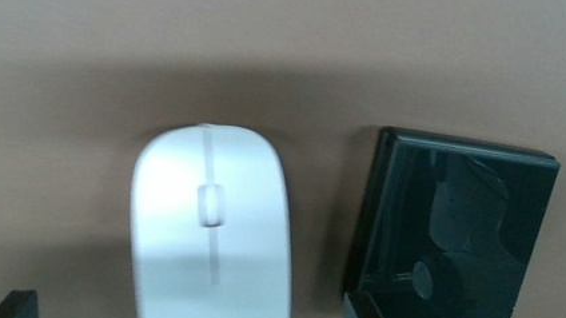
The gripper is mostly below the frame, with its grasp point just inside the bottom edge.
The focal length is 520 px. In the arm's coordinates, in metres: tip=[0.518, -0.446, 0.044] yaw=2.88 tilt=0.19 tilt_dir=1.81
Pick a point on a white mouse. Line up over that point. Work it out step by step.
White mouse: at (212, 250)
Going straight down, the gripper lands at: (189, 252)
Error right in the image ≈ 0.009 m
Error up in the image ≈ 0.000 m
Image right, in the arm's axes = (cos(yaw), sin(yaw)) = (cos(2.88), sin(2.88)) = (-0.966, 0.259)
Image up, in the arm's axes = (-sin(yaw), cos(yaw)) = (-0.259, -0.966)
Move = error right · image right + error up · image up = 0.009 · (-0.966, 0.259) + 0.000 · (-0.259, -0.966) = (-0.009, 0.002) m
Target = tip + move = (0.518, -0.446) + (-0.009, 0.002) = (0.509, -0.444) m
Distance to move = √((-0.009)² + 0.002²) = 0.009 m
Lined up before moving (within 0.02 m)? 0.009 < 0.02, so yes
